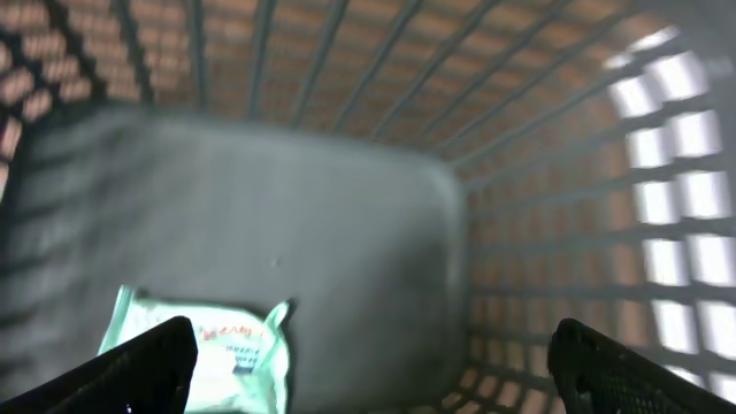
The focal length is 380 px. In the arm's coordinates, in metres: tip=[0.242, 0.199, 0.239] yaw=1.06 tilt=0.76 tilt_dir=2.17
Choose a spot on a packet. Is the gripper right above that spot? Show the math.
Packet: pixel (242, 368)
Spot straight below the gripper: (258, 301)
Offset right in the picture ≈ -0.011 m
Offset up in the picture ≈ -0.044 m
Picture right, in the arm's axes = (cos(yaw), sin(yaw)) = (cos(1.06), sin(1.06)) = (0.489, 0.872)
Picture up, in the arm's axes = (-sin(yaw), cos(yaw)) = (-0.872, 0.489)
Move = offset right × picture right + offset up × picture up = -0.011 × (0.489, 0.872) + (-0.044) × (-0.872, 0.489) = (0.033, -0.031) m
Goal = tip + move = (0.242, 0.199) + (0.033, -0.031) = (0.275, 0.168) m
Length of the move = √(0.033² + (-0.031)²) = 0.045 m
Lined up (within 0.02 m)? 0.045 ≥ 0.02, so no
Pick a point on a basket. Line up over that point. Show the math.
Basket: pixel (435, 166)
Spot straight below the gripper: (258, 301)
Offset right in the picture ≈ 0.161 m
Offset up in the picture ≈ 0.132 m
Picture right, in the arm's axes = (cos(yaw), sin(yaw)) = (cos(1.06), sin(1.06)) = (0.489, 0.872)
Picture up, in the arm's axes = (-sin(yaw), cos(yaw)) = (-0.872, 0.489)
Move = offset right × picture right + offset up × picture up = 0.161 × (0.489, 0.872) + 0.132 × (-0.872, 0.489) = (-0.036, 0.205) m
Goal = tip + move = (0.242, 0.199) + (-0.036, 0.205) = (0.206, 0.404) m
Length of the move = √((-0.036)² + 0.205²) = 0.208 m
Lined up before moving (within 0.02 m)? 0.208 ≥ 0.02, so no
